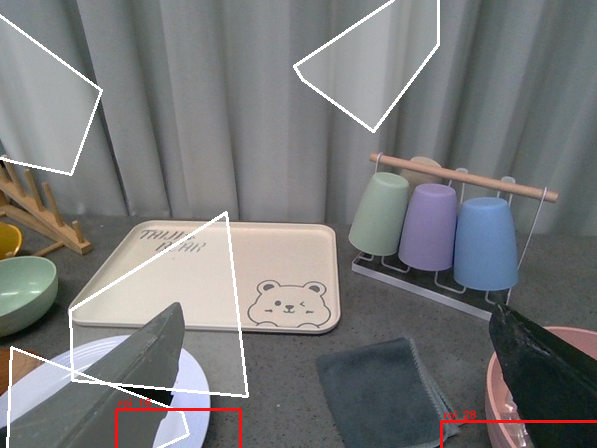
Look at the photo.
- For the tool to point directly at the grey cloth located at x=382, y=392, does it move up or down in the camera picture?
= down
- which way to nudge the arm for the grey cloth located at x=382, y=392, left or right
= right
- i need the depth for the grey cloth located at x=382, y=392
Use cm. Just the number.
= 39.9
